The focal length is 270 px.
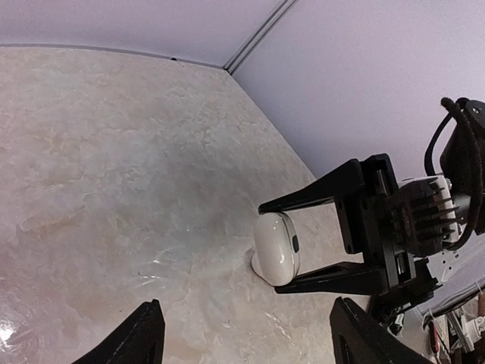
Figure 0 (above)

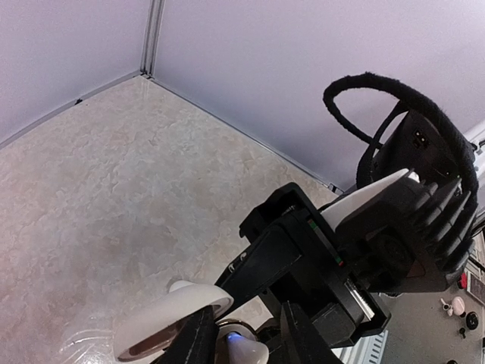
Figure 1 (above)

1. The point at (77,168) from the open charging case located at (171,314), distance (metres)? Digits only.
0.461
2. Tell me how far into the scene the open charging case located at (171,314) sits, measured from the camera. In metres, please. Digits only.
0.082
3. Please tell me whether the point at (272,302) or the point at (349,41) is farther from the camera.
point at (349,41)
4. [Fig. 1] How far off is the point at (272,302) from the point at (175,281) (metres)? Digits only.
0.274
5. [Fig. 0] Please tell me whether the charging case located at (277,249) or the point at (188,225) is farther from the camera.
point at (188,225)
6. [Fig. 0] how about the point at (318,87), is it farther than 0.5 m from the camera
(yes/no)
yes
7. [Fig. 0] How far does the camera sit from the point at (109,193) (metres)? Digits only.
0.277
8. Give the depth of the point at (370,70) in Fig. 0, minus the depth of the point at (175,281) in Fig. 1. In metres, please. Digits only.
0.253
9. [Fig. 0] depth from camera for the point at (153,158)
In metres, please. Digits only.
0.358
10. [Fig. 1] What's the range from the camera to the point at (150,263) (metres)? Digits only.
0.374
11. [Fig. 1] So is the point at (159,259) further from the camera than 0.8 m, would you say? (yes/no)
no
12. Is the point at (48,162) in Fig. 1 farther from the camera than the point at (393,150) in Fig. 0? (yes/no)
no
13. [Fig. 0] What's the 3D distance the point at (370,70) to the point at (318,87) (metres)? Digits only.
0.159
